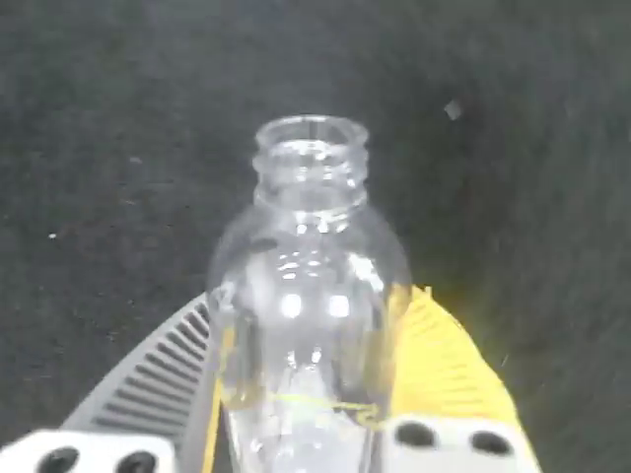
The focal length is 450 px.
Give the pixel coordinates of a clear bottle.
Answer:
[311,226]

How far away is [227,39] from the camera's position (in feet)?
0.302

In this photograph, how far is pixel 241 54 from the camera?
0.307ft

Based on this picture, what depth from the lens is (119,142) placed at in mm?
104

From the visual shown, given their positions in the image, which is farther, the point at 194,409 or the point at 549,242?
the point at 549,242

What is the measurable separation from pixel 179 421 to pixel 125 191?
5.6cm

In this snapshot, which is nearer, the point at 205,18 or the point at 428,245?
the point at 205,18

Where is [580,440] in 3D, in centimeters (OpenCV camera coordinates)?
(9.4, 7.2, 15.3)

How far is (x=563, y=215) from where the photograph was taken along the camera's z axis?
108mm

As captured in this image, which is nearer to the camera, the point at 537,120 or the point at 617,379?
the point at 537,120

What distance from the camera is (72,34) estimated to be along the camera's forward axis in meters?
0.094

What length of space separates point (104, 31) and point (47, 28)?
0.040 feet

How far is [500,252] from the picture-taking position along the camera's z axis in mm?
114

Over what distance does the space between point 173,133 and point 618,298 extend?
0.122 metres

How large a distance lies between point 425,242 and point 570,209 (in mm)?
34

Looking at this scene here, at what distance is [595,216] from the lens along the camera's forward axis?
108mm

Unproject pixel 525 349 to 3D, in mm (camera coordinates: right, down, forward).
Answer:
(65, 35, 131)

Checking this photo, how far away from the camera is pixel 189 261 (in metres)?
0.121
